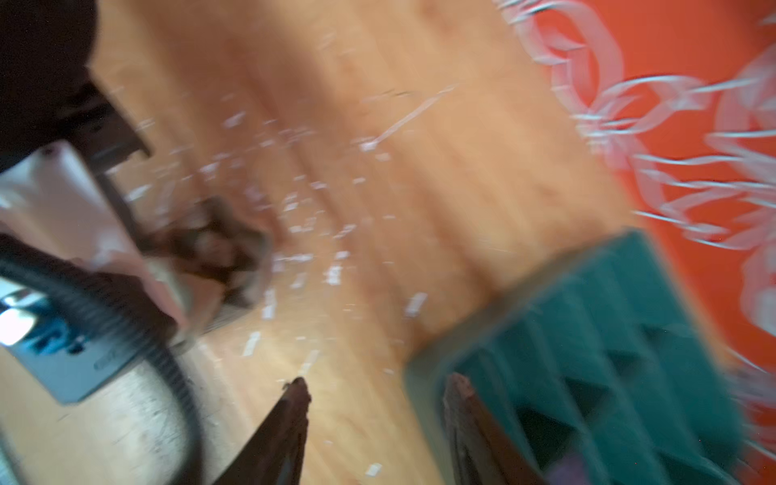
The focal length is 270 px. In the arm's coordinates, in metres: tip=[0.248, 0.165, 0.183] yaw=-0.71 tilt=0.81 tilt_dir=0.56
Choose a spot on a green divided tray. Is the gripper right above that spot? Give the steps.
Green divided tray: at (583, 361)
Where the gripper would land: (321, 349)
Gap right in the picture ≈ 0.263 m
Gap up in the picture ≈ -0.015 m
Picture right, in the arm's axes = (cos(yaw), sin(yaw)) = (cos(-0.71), sin(-0.71)) = (0.758, -0.652)
Picture up, in the arm's axes = (-sin(yaw), cos(yaw)) = (0.652, 0.758)
Move = gap right × picture right + gap up × picture up = 0.263 × (0.758, -0.652) + (-0.015) × (0.652, 0.758) = (0.190, -0.183) m
Target = tip + move = (0.248, 0.165) + (0.190, -0.183) = (0.438, -0.018) m
Length of the move = √(0.190² + (-0.183)²) = 0.264 m
Lined up (within 0.02 m)? 0.264 ≥ 0.02, so no
